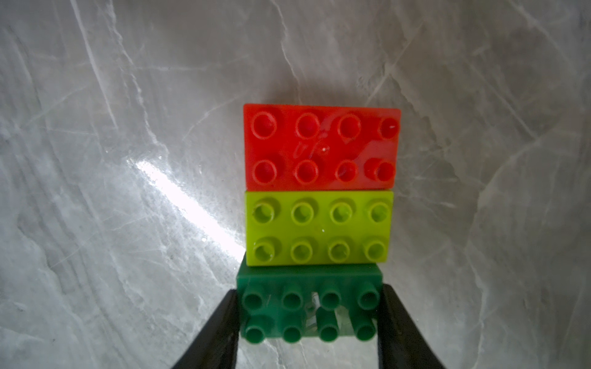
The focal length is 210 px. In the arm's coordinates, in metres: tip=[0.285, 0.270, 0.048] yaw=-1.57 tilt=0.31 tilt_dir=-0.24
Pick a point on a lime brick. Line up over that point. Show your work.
Lime brick: pixel (318, 228)
Spot straight below the gripper: (295, 301)
Error right in the image: about 0.009 m
Error up in the image: about 0.033 m
Image right, in the arm's axes = (cos(yaw), sin(yaw)) = (cos(-1.57), sin(-1.57)) = (0.001, -1.000)
Image up, in the arm's axes = (-sin(yaw), cos(yaw)) = (1.000, 0.001)
Move = error right * image right + error up * image up = 0.009 * (0.001, -1.000) + 0.033 * (1.000, 0.001) = (0.033, -0.009) m
New position = tip + move = (0.285, 0.270) + (0.033, -0.009) = (0.318, 0.261) m
Length of the move = sqrt(0.033^2 + (-0.009)^2) = 0.034 m
Lined up to begin with (within 0.02 m)? 0.034 >= 0.02, so no
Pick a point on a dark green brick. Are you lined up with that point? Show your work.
Dark green brick: pixel (308, 278)
Spot straight below the gripper: (295, 301)
Error right in the image: about 0.005 m
Error up in the image: about 0.014 m
Image right, in the arm's axes = (cos(yaw), sin(yaw)) = (cos(-1.57), sin(-1.57)) = (0.001, -1.000)
Image up, in the arm's axes = (-sin(yaw), cos(yaw)) = (1.000, 0.001)
Move = error right * image right + error up * image up = 0.005 * (0.001, -1.000) + 0.014 * (1.000, 0.001) = (0.014, -0.005) m
New position = tip + move = (0.285, 0.270) + (0.014, -0.005) = (0.299, 0.265) m
Length of the move = sqrt(0.014^2 + (-0.005)^2) = 0.015 m
Lined up (within 0.02 m)? 0.015 < 0.02, so yes
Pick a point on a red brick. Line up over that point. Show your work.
Red brick: pixel (322, 146)
Spot straight below the gripper: (295, 301)
Error right in the image: about 0.010 m
Error up in the image: about 0.066 m
Image right, in the arm's axes = (cos(yaw), sin(yaw)) = (cos(-1.57), sin(-1.57)) = (0.001, -1.000)
Image up, in the arm's axes = (-sin(yaw), cos(yaw)) = (1.000, 0.001)
Move = error right * image right + error up * image up = 0.010 * (0.001, -1.000) + 0.066 * (1.000, 0.001) = (0.066, -0.010) m
New position = tip + move = (0.285, 0.270) + (0.066, -0.010) = (0.351, 0.260) m
Length of the move = sqrt(0.066^2 + (-0.010)^2) = 0.067 m
Lined up to begin with (within 0.02 m)? 0.067 >= 0.02, so no
